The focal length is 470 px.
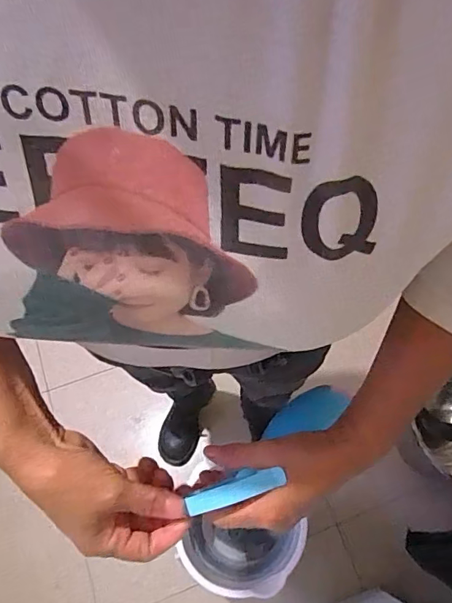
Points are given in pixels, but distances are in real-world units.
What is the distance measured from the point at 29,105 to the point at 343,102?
0.324 ft

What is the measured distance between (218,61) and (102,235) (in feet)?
0.246

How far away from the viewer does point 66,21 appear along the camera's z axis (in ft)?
0.473

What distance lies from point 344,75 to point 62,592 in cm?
131.7

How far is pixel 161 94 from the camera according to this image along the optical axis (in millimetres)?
153

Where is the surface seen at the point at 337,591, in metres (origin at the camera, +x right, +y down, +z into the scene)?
(0.266, 0.694, 1.062)

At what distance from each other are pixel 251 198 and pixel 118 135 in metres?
0.048

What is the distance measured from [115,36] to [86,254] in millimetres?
76

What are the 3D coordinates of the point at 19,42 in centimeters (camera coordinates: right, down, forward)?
(-6.0, -7.5, 14.9)

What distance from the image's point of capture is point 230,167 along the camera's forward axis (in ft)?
0.536

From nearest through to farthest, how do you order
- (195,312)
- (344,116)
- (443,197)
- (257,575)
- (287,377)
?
(344,116), (443,197), (195,312), (287,377), (257,575)

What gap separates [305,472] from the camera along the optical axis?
0.322 m

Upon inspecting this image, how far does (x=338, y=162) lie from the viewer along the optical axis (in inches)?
6.27

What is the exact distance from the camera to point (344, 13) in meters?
0.135

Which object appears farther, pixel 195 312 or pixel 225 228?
pixel 195 312

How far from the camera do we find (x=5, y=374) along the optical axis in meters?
0.333

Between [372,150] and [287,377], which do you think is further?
[287,377]

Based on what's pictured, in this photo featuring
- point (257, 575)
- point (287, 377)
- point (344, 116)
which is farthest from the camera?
point (257, 575)

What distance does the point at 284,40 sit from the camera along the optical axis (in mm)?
140

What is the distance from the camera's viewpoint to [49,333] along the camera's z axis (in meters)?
0.225

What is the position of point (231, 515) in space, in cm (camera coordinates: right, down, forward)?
(0.5, 15.9, 33.8)

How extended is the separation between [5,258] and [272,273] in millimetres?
104

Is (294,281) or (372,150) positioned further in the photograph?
(294,281)
